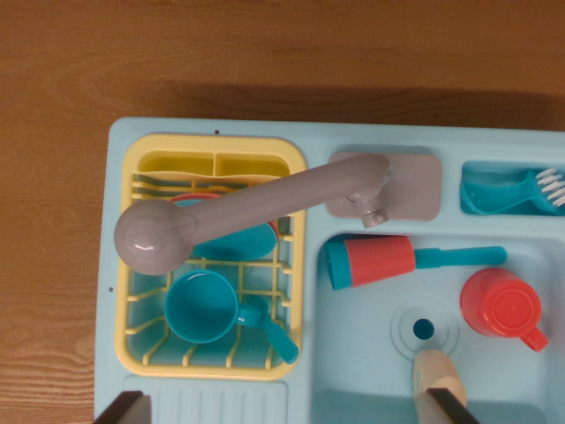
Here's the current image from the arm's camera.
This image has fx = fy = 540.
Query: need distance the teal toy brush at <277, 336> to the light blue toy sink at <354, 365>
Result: approx. 102mm
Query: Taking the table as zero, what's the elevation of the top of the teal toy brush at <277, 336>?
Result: approx. 136mm
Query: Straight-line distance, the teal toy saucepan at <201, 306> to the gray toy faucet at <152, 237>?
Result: approx. 255mm
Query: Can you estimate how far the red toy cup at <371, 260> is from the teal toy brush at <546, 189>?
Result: approx. 142mm
